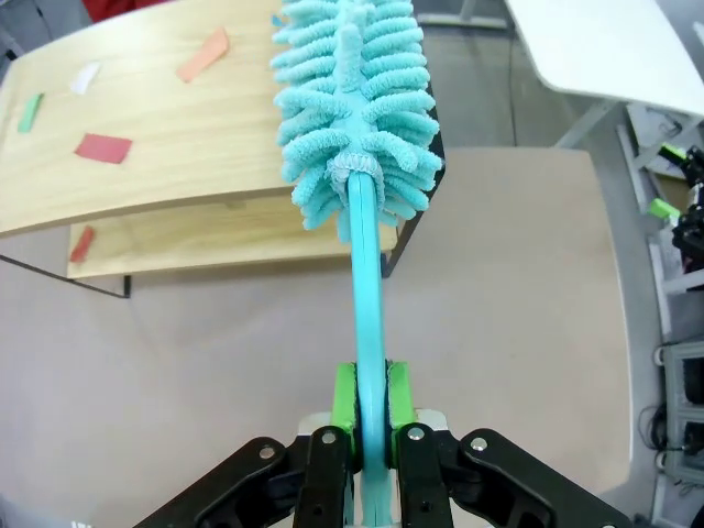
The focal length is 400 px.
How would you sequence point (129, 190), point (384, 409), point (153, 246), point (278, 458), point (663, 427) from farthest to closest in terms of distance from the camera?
point (663, 427), point (153, 246), point (129, 190), point (384, 409), point (278, 458)

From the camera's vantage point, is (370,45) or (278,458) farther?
(370,45)

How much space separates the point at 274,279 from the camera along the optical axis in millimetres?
566

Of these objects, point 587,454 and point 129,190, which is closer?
point 129,190

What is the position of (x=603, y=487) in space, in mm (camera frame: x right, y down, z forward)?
(416, 366, 514)

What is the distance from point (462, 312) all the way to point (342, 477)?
19.58 inches

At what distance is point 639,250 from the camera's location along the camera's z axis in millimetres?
1558

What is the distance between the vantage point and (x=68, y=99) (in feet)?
0.804

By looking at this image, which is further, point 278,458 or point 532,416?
point 532,416

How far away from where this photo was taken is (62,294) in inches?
21.53

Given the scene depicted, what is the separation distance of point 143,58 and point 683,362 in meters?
2.034

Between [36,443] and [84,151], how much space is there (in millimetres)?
595

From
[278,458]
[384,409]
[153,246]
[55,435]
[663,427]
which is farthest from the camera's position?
[663,427]

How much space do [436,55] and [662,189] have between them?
1287mm

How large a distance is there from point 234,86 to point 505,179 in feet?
1.600

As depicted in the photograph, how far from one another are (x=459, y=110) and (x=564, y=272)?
3.916 feet

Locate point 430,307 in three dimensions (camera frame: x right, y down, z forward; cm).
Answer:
(10.5, 5.1, 56.4)

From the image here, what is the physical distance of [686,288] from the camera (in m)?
1.520

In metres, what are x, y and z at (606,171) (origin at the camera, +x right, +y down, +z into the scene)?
(1.196, -0.482, 1.618)

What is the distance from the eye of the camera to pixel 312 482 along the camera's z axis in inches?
3.53

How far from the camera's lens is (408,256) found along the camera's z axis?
57.8cm

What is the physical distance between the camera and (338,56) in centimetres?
13.2

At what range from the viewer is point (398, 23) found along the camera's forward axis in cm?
14.0
